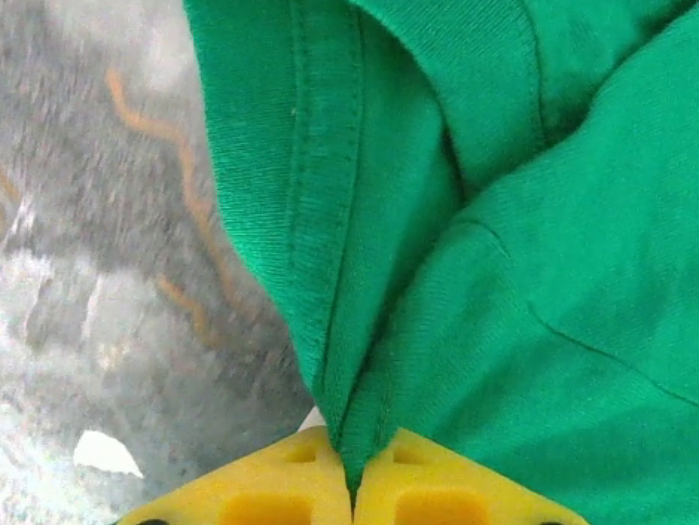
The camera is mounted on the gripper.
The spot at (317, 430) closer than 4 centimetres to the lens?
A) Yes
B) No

B

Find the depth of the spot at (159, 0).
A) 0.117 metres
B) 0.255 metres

A

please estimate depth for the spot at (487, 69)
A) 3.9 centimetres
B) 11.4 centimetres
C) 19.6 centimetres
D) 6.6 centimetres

B

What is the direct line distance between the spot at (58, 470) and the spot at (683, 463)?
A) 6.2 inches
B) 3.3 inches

A

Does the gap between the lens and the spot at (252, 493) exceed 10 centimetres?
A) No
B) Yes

A

